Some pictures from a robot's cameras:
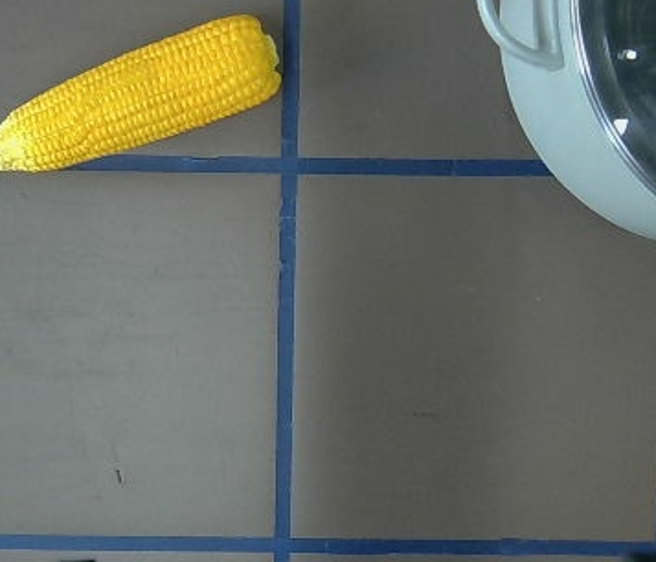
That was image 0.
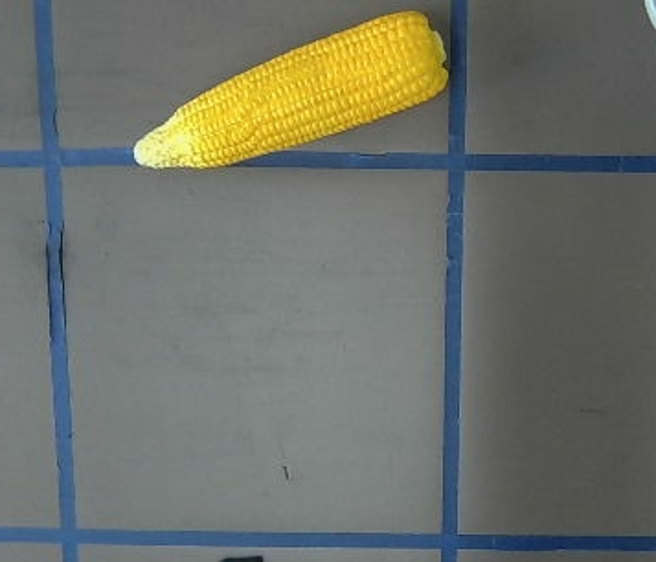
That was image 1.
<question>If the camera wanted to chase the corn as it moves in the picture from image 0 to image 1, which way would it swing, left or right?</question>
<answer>Right.</answer>
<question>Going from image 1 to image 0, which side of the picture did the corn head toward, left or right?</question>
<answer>Left.</answer>
